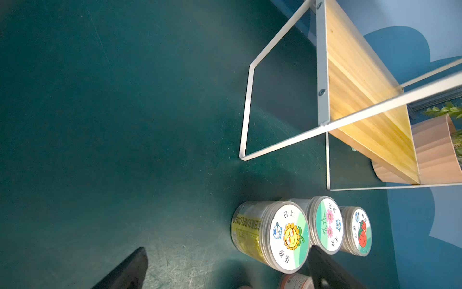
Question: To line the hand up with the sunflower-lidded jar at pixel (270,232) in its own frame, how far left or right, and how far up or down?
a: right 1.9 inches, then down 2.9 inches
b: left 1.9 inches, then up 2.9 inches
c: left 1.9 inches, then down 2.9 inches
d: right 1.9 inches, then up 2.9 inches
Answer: a

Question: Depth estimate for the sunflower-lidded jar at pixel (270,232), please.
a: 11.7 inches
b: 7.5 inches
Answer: b

